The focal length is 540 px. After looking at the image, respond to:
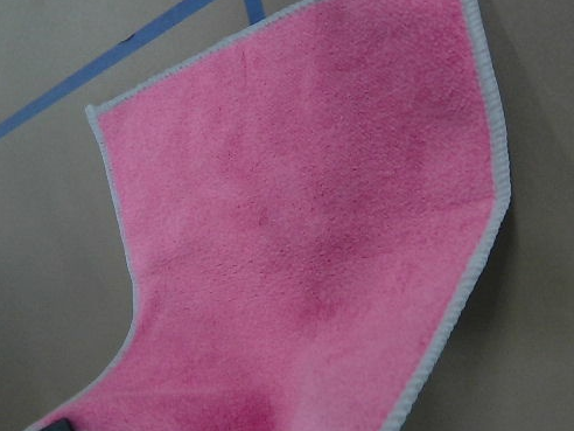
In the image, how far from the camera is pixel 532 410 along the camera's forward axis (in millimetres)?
211

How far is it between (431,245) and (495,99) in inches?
2.52

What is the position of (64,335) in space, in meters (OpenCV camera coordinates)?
(-0.162, 0.088, 0.401)

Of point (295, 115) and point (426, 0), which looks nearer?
point (426, 0)

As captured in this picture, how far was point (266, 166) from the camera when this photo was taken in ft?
0.901

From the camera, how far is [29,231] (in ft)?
1.362

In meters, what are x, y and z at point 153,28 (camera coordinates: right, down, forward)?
(-0.078, -0.110, 0.320)

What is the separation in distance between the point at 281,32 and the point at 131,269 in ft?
0.573

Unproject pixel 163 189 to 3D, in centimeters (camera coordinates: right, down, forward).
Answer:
(-7.2, -1.5, 32.1)

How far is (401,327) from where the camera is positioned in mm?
210

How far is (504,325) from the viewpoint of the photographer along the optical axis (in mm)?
215

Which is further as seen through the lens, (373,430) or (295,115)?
(295,115)

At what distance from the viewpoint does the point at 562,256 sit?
0.201 meters

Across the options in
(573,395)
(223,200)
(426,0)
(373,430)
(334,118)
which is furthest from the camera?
(223,200)

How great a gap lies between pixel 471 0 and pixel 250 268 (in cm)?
16.2

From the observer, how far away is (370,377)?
19.8 cm

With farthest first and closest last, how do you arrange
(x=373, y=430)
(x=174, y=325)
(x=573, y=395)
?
(x=174, y=325), (x=573, y=395), (x=373, y=430)

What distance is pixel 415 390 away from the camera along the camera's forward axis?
0.179m

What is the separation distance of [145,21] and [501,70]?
0.695 ft

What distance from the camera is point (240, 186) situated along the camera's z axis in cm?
28.5

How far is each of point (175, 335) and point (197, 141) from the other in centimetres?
11.0

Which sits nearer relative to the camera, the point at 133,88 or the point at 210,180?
the point at 210,180

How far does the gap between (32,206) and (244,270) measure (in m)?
0.213
